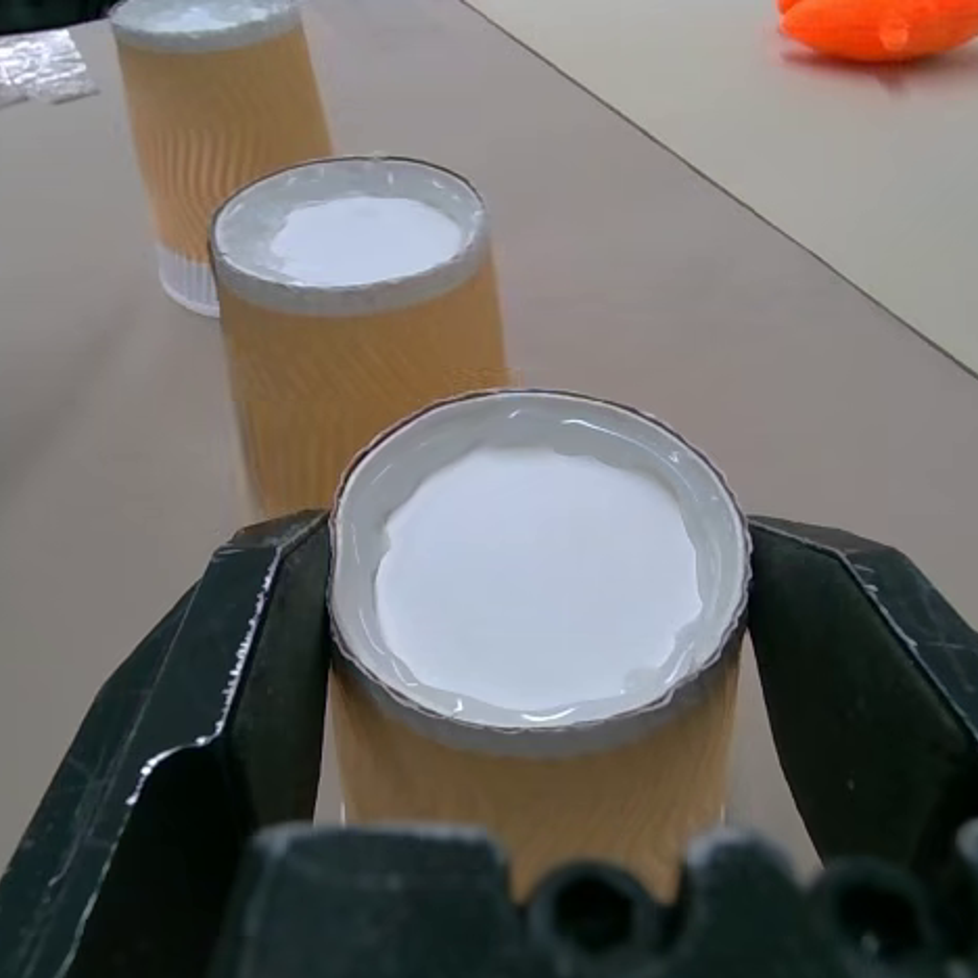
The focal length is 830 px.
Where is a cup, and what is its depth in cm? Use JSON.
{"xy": [220, 78], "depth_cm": 23.5}
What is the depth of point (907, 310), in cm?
29.2
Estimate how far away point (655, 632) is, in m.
0.090
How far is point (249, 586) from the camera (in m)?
0.077
